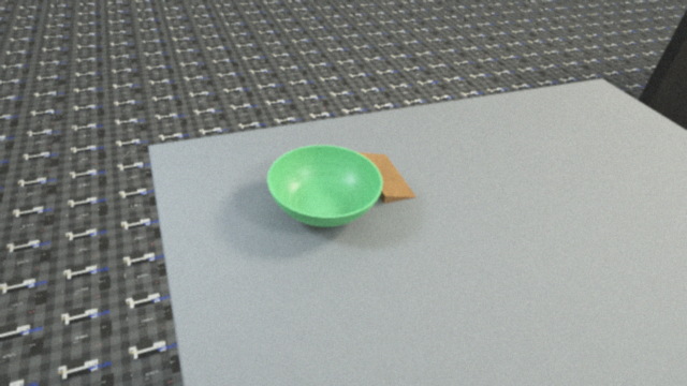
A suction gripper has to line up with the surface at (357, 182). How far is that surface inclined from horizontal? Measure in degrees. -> 47
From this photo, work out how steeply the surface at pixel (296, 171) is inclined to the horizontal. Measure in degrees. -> 53
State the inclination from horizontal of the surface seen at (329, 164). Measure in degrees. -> 55
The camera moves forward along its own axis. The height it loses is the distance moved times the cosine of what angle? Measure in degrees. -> 50
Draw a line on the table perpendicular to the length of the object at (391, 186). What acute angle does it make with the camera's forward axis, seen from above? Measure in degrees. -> 70
